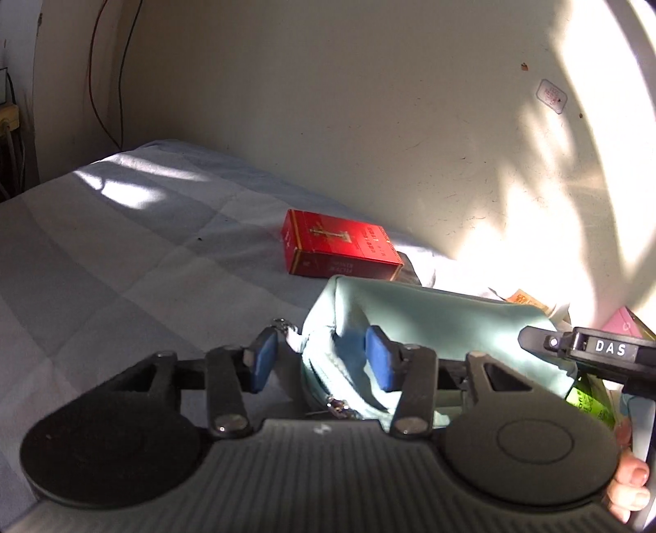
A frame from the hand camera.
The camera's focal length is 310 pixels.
**Question:** How far does the camera sit from point 300,1? Write numbers in words.
**Answer:** Twenty-three centimetres.

**Question:** How far is point 413,217 to point 167,28? Write numbers in words.
**Answer:** Forty centimetres.

**Question:** Report the depth value at point 167,28. Write numbers in words.
**Answer:** Twenty-seven centimetres.

**Question:** Out of point 90,221 and point 449,227, which is closer in?
**Answer:** Point 90,221.

**Question:** What's nearer the camera in this picture, point 572,288 or point 274,7?
**Answer:** Point 274,7.

**Question:** Checking: how far is point 413,217 from my camera right now? Write numbers in words.
**Answer:** Thirty-two centimetres.

